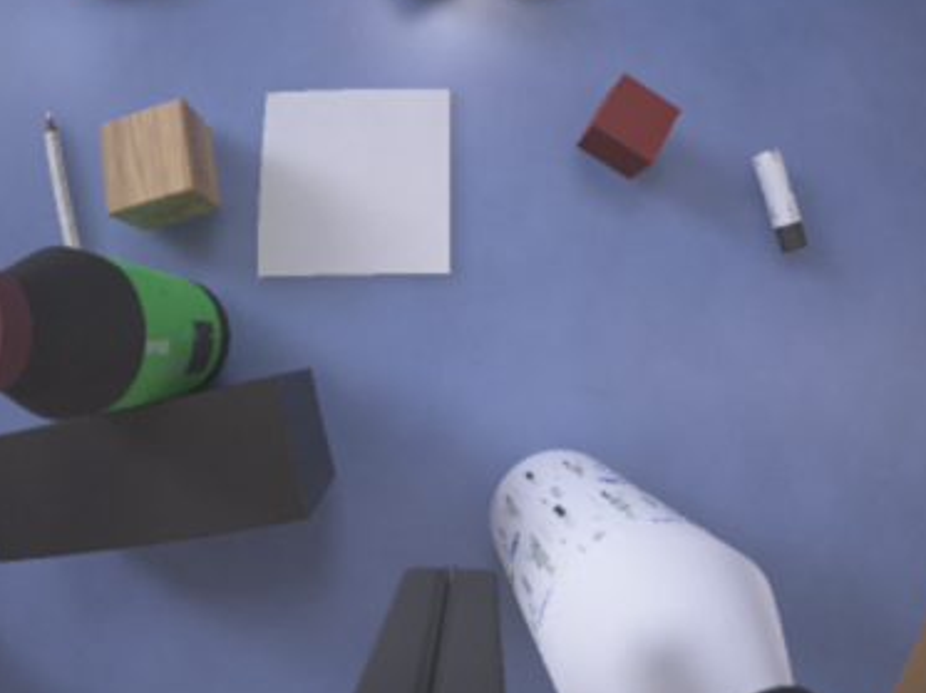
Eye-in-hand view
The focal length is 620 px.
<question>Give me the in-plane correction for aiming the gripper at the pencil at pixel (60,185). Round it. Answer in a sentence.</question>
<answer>Adjust 20 centimeters left and 7 centimeters up.</answer>
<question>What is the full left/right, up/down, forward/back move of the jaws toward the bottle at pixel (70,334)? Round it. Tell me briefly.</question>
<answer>Should be 10 centimeters left, 3 centimeters up and 4 centimeters forward.</answer>
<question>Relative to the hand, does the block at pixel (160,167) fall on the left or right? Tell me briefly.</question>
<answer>Looks like left.</answer>
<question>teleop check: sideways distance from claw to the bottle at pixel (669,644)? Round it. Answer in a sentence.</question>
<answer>It comes to 4 centimeters right.</answer>
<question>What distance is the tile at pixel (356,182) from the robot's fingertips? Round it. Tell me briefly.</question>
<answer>Roughly 20 centimeters.</answer>
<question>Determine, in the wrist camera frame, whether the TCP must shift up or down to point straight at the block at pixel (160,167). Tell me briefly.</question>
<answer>Needs to go up.</answer>
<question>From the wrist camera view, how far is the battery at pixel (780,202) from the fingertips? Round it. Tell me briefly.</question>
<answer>Approximately 25 centimeters.</answer>
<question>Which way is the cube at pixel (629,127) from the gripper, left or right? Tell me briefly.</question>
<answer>Right, that's it.</answer>
